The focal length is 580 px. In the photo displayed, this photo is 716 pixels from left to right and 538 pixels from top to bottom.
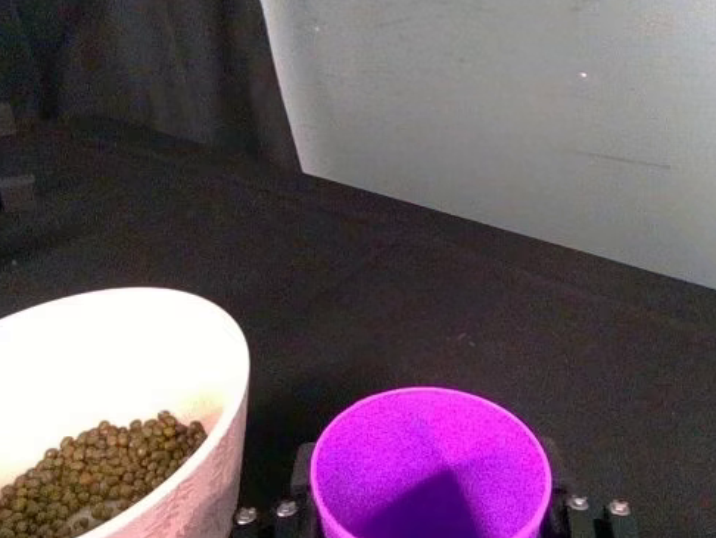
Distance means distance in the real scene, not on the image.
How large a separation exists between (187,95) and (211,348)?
0.712m

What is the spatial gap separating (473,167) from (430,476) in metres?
0.650

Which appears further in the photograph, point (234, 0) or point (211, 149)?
point (234, 0)

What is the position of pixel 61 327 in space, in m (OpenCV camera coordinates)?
(-0.128, 0.025, 0.257)

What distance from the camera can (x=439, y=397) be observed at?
160 mm

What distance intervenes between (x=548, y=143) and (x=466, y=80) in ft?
0.432

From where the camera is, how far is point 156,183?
0.566m

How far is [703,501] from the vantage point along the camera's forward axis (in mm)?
229

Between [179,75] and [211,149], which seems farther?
[179,75]

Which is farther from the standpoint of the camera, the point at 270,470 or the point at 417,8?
the point at 417,8

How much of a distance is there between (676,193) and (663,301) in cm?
34.0

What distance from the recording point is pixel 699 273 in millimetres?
633

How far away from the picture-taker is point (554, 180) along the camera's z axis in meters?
0.699

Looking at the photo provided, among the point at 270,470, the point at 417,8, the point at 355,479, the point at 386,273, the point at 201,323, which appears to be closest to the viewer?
the point at 355,479

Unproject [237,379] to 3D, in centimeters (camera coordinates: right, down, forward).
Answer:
(-4.4, 4.1, 21.9)

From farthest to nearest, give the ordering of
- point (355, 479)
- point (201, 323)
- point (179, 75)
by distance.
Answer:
1. point (179, 75)
2. point (201, 323)
3. point (355, 479)

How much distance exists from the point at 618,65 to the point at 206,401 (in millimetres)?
545

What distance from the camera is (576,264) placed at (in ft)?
1.214

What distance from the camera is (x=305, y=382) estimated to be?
31.5cm

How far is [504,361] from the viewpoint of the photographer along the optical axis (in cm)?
30.7

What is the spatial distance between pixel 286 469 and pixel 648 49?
21.12 inches

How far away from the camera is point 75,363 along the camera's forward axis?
0.262m

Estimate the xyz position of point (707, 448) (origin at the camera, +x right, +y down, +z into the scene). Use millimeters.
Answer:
(153, 79, 248)
